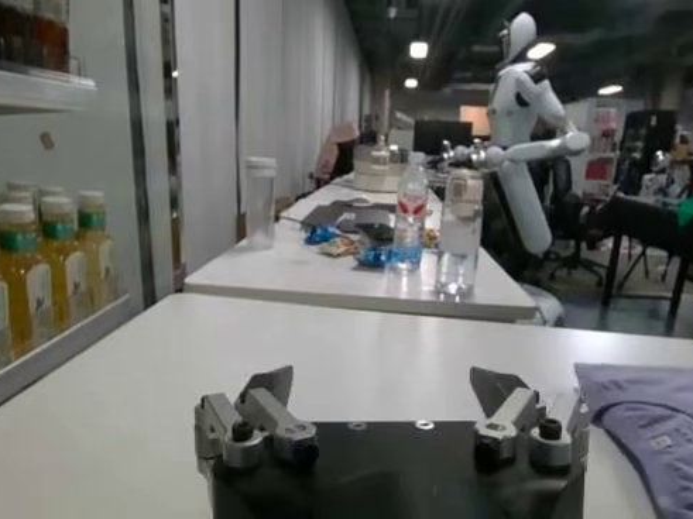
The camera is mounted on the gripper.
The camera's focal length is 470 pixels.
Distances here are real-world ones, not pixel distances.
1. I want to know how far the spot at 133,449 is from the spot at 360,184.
2.07 metres
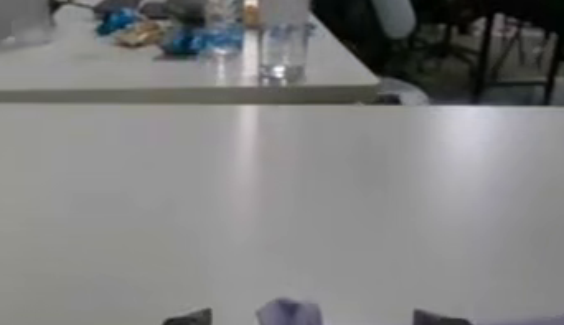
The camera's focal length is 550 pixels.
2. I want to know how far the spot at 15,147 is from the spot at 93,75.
0.25 metres
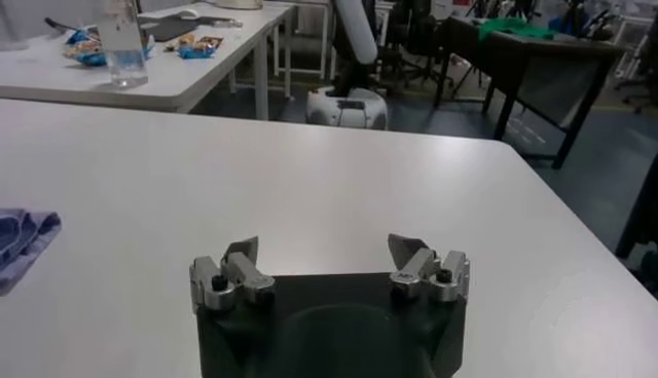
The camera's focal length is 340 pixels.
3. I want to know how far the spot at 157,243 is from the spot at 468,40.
2.59 metres
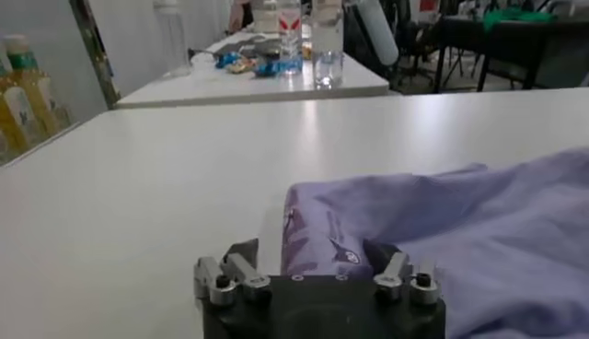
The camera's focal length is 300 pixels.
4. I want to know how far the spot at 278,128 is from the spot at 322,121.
0.07 metres
